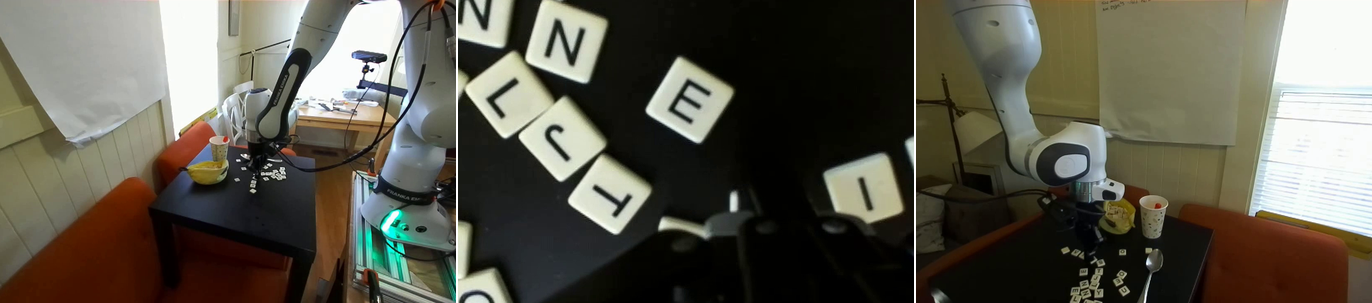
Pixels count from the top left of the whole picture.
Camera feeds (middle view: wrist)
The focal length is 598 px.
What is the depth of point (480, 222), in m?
0.185
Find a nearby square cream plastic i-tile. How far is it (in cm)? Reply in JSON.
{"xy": [863, 187], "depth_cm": 17.4}
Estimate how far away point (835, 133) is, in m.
0.171
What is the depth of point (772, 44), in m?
0.164
